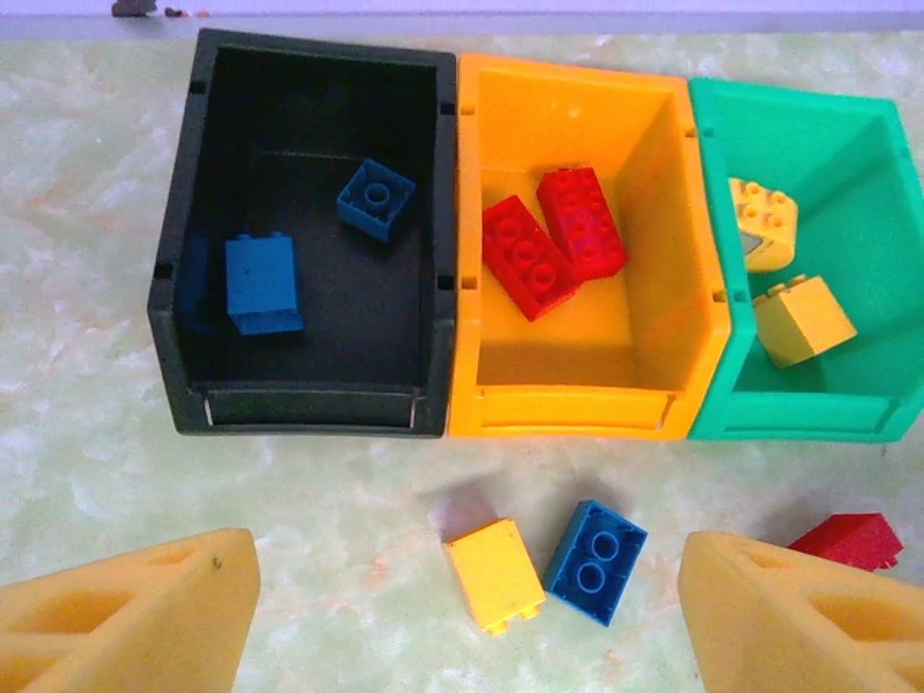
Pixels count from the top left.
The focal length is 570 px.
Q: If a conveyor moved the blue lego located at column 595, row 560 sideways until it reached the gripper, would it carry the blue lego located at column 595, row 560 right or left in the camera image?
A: left
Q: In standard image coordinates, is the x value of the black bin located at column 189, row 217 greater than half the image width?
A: no
